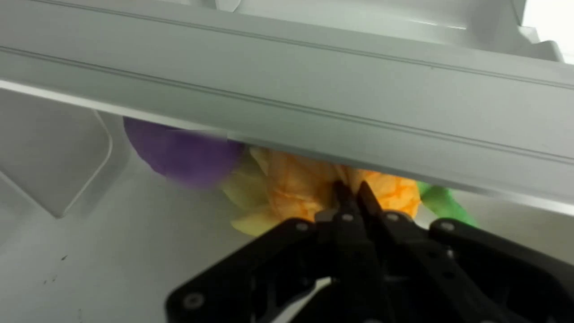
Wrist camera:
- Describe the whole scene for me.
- A black gripper reaches in from the bottom of the view toward a cluster of colorful items in purple, pale yellow, orange and green. A wide grey-white bar crosses in front of them and hides their upper parts. The surroundings are pale and smooth, with a grey panel at the left.
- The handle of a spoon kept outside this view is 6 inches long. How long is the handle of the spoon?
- The spoon's handle is 6 inches long.
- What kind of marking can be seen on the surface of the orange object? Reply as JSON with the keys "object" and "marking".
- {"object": "orange object", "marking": "thin crossing lines"}
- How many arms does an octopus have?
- Eight arms
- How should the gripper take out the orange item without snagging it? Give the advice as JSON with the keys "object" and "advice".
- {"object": "orange item", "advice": "Grip it gently, draw it down clear of the bar above, then pull it out slowly."}
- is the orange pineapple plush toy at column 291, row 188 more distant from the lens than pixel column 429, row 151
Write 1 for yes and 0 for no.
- 1
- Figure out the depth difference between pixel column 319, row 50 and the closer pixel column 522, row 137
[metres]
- 0.035 metres
